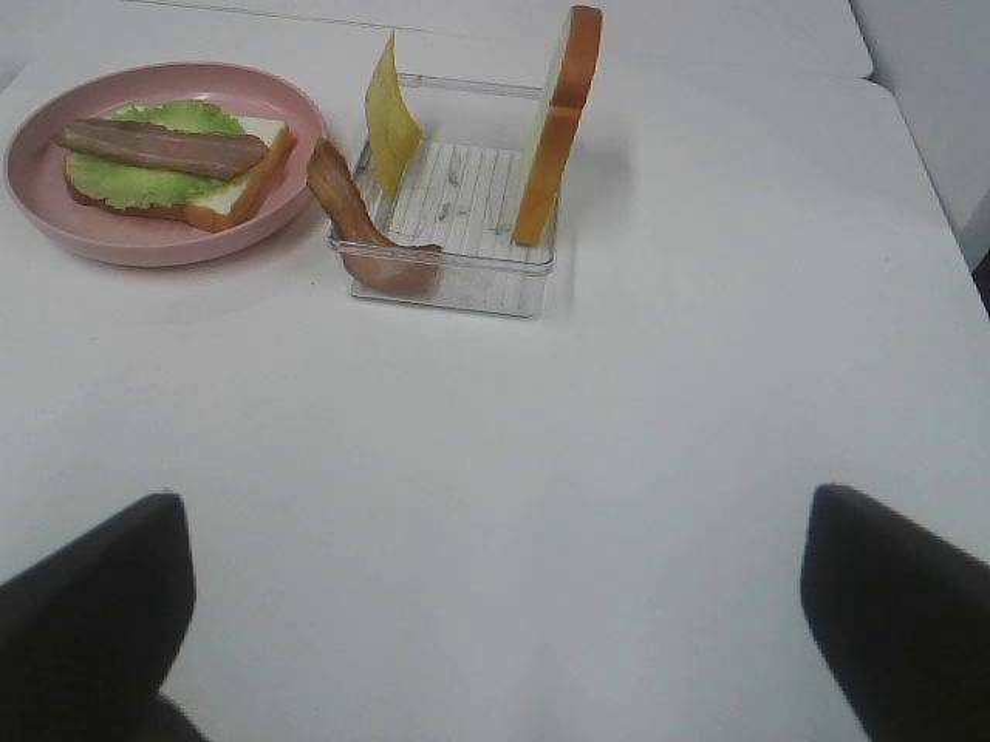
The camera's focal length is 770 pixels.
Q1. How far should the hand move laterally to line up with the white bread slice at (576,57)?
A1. right: 0.051m

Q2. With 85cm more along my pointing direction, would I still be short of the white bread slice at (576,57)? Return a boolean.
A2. false

